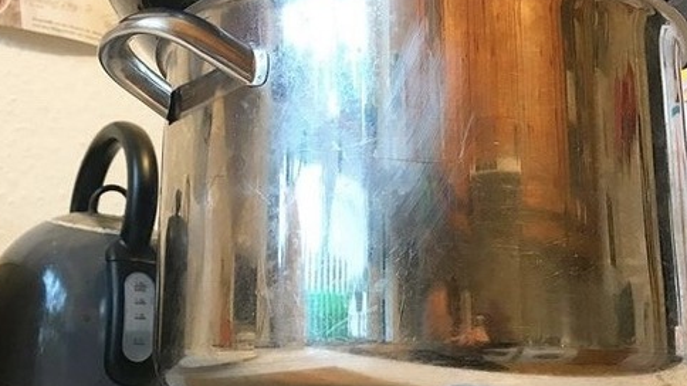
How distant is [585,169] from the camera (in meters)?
0.47

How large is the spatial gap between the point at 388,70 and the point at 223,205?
109mm

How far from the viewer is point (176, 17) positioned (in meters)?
0.49

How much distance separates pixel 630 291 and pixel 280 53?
21cm

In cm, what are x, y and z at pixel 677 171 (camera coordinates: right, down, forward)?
(18, -1, 53)

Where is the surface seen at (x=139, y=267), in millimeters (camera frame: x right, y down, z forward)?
(-158, 58, 757)

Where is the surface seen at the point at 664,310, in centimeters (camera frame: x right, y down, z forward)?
(16, 6, 48)

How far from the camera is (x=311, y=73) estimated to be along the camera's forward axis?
0.48 metres

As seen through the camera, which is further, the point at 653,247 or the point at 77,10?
the point at 77,10

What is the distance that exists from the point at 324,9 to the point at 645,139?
177 millimetres

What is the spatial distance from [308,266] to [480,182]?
0.29 feet

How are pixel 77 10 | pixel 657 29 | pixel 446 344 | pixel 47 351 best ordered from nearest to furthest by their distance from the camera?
pixel 446 344 → pixel 657 29 → pixel 47 351 → pixel 77 10

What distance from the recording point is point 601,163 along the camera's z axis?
0.48 m

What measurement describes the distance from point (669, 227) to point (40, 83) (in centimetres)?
73

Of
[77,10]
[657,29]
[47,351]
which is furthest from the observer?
[77,10]

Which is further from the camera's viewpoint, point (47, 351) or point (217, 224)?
point (47, 351)

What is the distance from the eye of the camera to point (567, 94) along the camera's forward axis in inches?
18.7

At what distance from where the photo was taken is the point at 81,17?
106cm

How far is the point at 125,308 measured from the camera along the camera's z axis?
28.9 inches

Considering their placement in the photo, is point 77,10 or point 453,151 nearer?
point 453,151

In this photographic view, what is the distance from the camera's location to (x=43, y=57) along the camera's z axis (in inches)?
40.8

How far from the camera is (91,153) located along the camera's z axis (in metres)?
0.87

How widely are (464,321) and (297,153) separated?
4.5 inches
